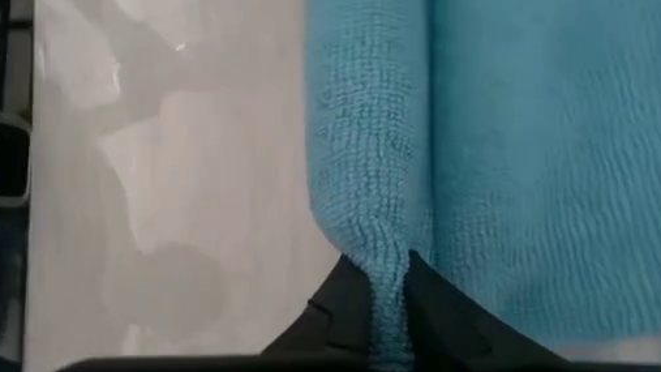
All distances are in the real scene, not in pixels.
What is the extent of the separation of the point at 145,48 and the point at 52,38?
0.067 m

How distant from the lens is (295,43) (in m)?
0.166

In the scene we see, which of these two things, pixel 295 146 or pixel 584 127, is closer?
pixel 584 127

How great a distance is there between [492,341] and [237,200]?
0.396ft

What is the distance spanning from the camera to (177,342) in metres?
0.165

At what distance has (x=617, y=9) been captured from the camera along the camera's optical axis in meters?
0.120

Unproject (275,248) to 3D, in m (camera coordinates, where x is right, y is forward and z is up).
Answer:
(-0.020, 0.154, -0.023)

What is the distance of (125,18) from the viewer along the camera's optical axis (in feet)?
0.675

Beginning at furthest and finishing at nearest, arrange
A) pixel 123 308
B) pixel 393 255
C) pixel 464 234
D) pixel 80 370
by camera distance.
pixel 123 308 > pixel 464 234 > pixel 393 255 > pixel 80 370

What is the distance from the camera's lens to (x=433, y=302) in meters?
0.076

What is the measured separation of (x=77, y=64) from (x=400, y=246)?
0.197m

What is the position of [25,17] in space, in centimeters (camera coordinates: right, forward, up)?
(-16.7, 23.8, 9.2)

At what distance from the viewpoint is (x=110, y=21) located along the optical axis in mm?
209

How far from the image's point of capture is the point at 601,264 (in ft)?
0.364

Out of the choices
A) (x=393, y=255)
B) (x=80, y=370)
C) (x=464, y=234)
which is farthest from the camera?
(x=464, y=234)

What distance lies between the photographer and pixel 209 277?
164mm

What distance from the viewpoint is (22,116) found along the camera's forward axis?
22.3cm

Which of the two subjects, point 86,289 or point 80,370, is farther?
point 86,289

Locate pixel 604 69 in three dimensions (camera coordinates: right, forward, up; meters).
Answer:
(0.079, 0.119, 0.034)

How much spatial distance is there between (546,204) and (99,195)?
181mm

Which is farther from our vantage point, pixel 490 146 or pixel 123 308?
pixel 123 308

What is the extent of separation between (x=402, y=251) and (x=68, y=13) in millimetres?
223
